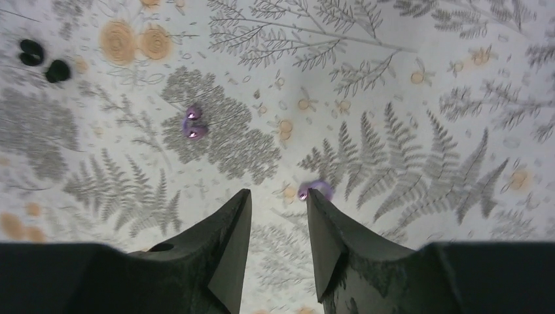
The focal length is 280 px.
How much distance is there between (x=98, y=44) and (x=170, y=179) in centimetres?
14.7

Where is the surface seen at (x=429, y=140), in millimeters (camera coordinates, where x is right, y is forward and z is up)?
(116, 219, 15)

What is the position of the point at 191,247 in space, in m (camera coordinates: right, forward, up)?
(-0.023, 0.074, -0.023)

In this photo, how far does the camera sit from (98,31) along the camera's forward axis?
0.266m

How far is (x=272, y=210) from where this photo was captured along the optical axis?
0.269 meters

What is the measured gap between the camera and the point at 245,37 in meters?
0.234

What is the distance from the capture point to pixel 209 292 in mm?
64

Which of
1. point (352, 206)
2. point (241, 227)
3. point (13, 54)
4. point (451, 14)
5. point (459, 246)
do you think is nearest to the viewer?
point (459, 246)

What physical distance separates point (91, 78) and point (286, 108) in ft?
0.667

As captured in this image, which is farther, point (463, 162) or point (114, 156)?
point (114, 156)

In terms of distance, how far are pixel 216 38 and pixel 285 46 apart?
6.1cm

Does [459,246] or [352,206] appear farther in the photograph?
[352,206]

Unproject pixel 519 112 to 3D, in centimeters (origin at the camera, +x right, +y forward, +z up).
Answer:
(17.0, 19.9, 3.4)

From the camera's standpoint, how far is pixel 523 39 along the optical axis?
0.618 ft

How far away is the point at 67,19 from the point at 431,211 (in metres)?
0.378

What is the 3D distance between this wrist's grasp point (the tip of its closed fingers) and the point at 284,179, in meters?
0.108

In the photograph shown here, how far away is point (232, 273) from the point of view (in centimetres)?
9.2

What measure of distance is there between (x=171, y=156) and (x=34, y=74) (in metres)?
0.179

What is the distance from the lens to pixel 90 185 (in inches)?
12.55

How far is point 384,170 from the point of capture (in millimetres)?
233

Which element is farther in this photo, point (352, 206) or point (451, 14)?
point (352, 206)

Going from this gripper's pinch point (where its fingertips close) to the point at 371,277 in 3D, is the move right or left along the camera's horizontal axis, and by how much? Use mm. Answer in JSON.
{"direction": "right", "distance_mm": 16}

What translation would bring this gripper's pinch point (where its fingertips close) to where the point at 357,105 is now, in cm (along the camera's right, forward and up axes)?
(6.3, 7.6, 6.2)

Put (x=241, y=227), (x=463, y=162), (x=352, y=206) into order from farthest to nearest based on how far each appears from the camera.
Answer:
(x=352, y=206) → (x=463, y=162) → (x=241, y=227)

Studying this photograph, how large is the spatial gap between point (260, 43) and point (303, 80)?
47 millimetres

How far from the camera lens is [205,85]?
0.831 ft

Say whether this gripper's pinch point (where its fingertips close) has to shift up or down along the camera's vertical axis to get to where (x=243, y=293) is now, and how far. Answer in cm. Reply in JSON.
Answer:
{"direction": "down", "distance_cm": 12.5}
